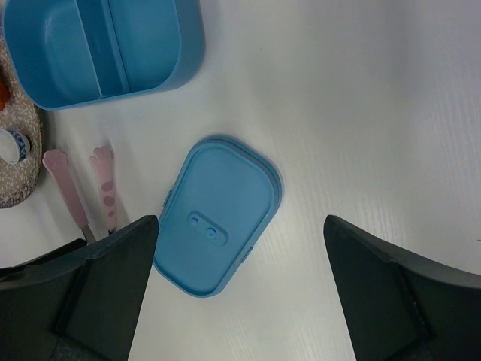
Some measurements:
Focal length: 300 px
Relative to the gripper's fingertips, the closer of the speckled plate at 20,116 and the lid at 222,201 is the lid.
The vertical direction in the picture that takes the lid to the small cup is up.
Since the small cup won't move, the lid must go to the left in the image to meet it.
